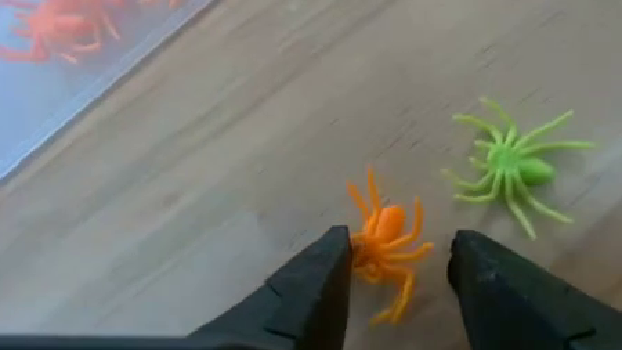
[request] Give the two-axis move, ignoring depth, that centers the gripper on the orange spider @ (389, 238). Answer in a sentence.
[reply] Translate 0.2 inches to the left and 0.1 inches up.
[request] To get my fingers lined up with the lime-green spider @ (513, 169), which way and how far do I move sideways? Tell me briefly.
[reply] Best guess: 0.9 inches to the right.
